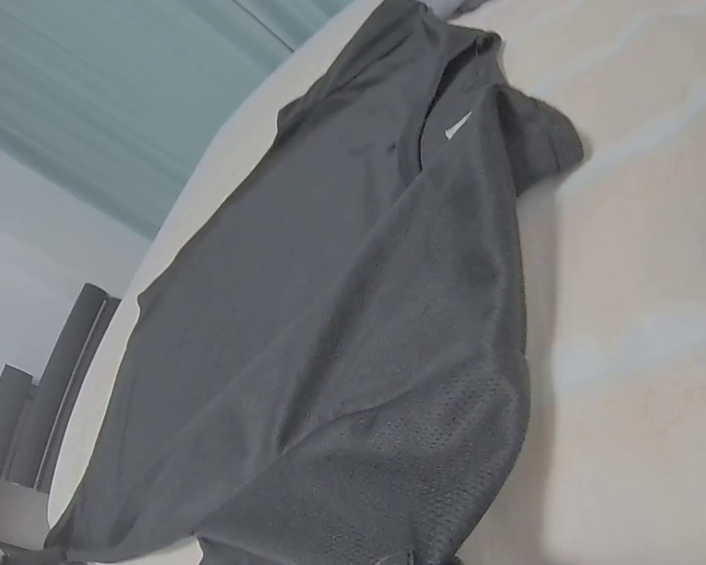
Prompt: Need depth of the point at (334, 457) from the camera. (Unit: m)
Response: 0.134 metres.

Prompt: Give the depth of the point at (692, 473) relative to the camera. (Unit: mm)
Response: 62 millimetres.

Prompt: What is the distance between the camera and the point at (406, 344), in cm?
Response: The camera is 14.0 centimetres from the point at (406, 344).

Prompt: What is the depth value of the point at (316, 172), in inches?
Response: It's 12.6 inches away.

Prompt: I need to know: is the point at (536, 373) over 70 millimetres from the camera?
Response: yes

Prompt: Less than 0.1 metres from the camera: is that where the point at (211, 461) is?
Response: no

